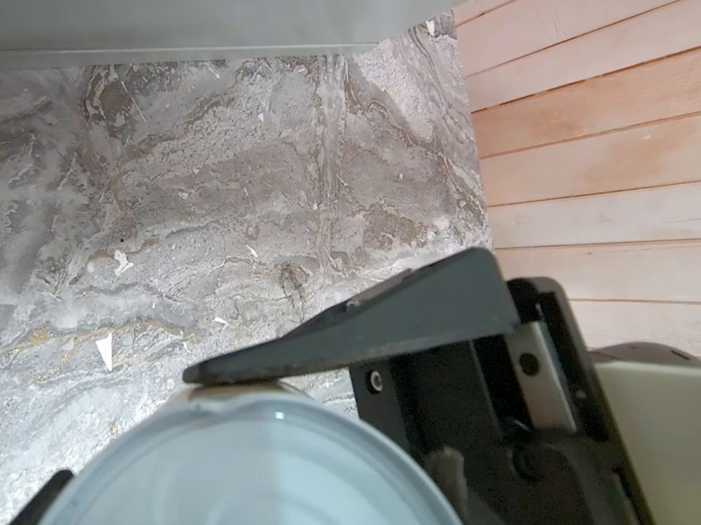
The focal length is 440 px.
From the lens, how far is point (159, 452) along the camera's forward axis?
0.064 metres

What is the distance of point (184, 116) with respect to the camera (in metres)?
0.273

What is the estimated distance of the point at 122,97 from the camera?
0.238 meters

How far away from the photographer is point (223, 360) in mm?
92

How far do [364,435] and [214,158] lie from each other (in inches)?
10.14

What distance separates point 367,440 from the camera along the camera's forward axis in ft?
0.247

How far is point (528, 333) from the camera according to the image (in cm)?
13.7

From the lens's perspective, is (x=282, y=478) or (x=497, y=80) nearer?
(x=282, y=478)

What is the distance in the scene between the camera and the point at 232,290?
30.4 cm

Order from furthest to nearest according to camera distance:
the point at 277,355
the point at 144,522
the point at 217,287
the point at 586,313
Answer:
the point at 586,313 → the point at 217,287 → the point at 277,355 → the point at 144,522

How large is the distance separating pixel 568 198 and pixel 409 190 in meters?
0.291

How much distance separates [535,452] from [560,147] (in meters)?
0.618

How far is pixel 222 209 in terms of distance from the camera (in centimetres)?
29.8

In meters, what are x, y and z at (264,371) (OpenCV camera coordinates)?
(-0.019, 0.022, 0.094)

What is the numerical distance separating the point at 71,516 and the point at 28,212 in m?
0.197

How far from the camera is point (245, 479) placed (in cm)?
6.8

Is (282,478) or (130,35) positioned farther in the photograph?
(130,35)

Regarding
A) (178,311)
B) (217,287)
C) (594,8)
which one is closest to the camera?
(178,311)

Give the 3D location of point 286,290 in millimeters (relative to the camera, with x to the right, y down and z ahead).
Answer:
(-53, 21, 347)

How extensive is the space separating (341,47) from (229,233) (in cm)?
19.4

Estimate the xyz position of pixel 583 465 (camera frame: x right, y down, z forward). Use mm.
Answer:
(51, 43, 118)

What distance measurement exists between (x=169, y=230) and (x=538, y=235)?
1.936 ft
